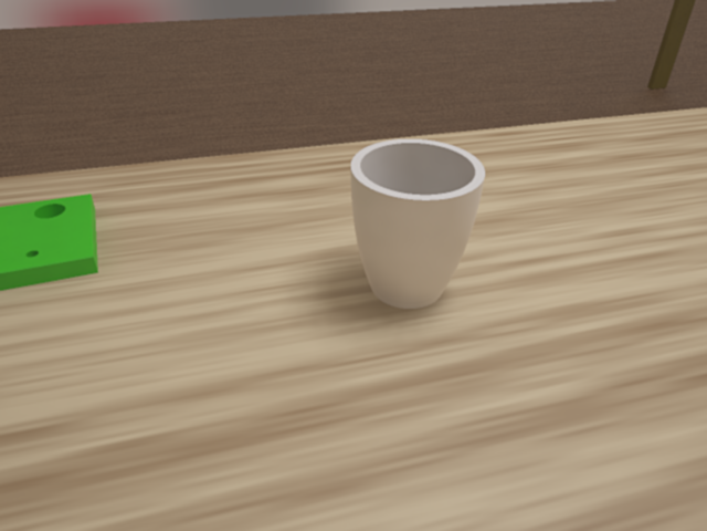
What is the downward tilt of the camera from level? 36°
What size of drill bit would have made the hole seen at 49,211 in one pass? 1.5 centimeters
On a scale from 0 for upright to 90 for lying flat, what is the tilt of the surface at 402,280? 13°
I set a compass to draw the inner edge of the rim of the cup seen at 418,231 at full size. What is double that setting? 4.6 centimeters
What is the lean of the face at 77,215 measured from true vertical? 90°
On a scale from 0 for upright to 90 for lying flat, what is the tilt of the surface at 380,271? 13°
